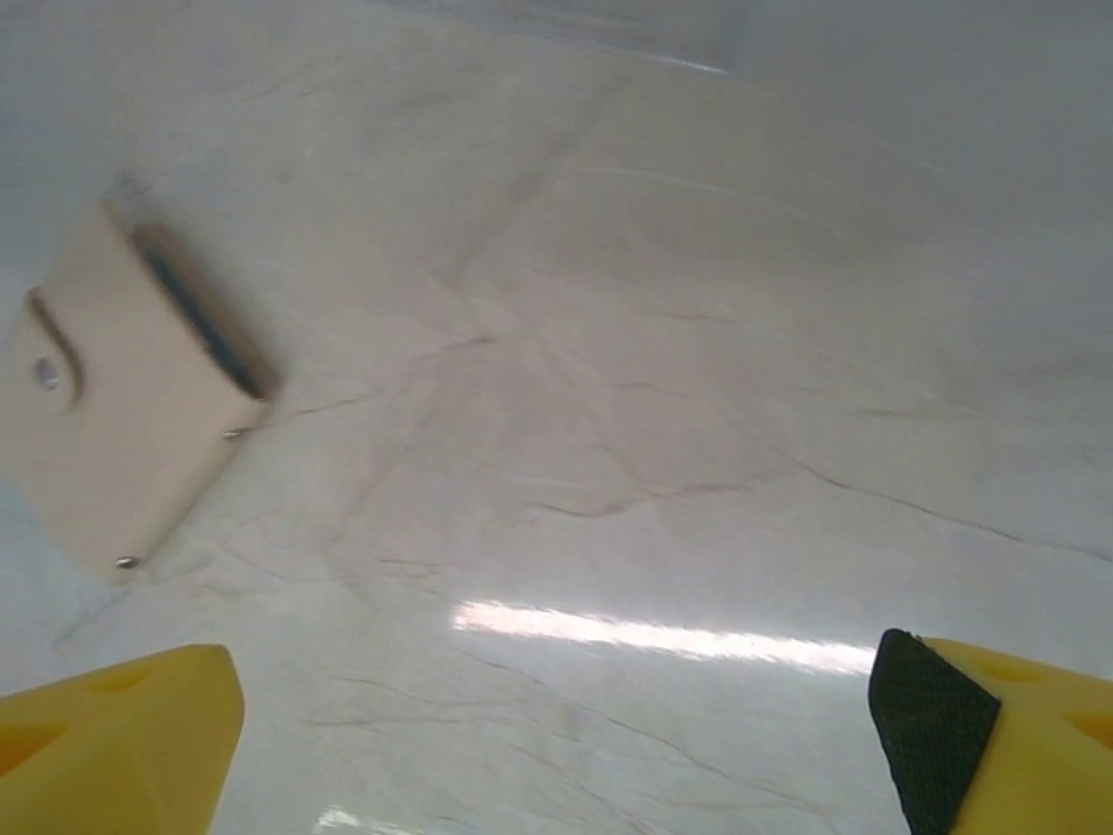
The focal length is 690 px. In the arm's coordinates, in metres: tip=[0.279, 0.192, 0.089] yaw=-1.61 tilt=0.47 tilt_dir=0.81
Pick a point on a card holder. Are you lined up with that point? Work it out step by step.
Card holder: at (113, 418)
Where the gripper would land: (674, 515)
Error right in the image ≈ -0.178 m
Error up in the image ≈ 0.019 m
Image right, in the arm's axes = (cos(yaw), sin(yaw)) = (cos(-1.61), sin(-1.61)) = (-0.039, -0.999)
Image up, in the arm's axes = (-sin(yaw), cos(yaw)) = (0.999, -0.039)
Move = error right * image right + error up * image up = -0.178 * (-0.039, -0.999) + 0.019 * (0.999, -0.039) = (0.026, 0.177) m
Goal = tip + move = (0.279, 0.192) + (0.026, 0.177) = (0.305, 0.369) m
Distance to move = sqrt(0.026^2 + 0.177^2) = 0.179 m
Lined up (within 0.02 m)? 0.179 >= 0.02, so no
